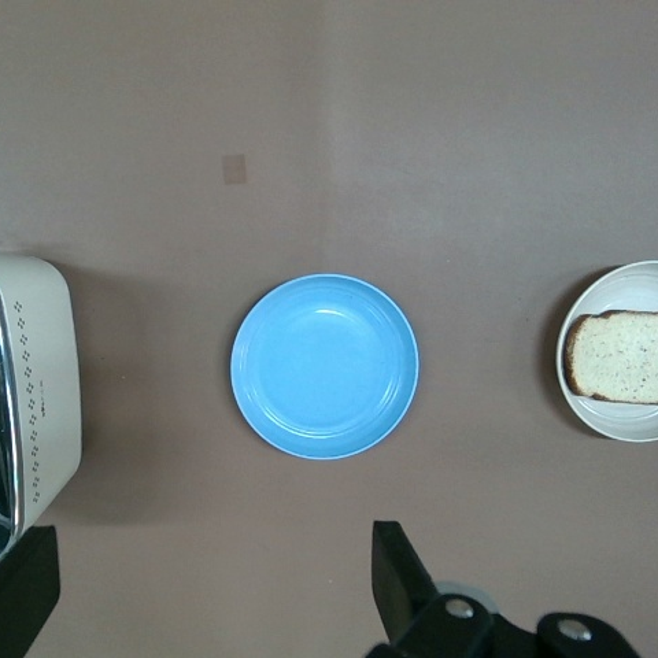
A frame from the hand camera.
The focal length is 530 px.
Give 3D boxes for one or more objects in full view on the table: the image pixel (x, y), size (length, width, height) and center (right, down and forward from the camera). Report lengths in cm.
1. blue plate: [324, 366]; [19.4, 19.3, 1.7]; [-0.5, 4.1, 57.7] cm

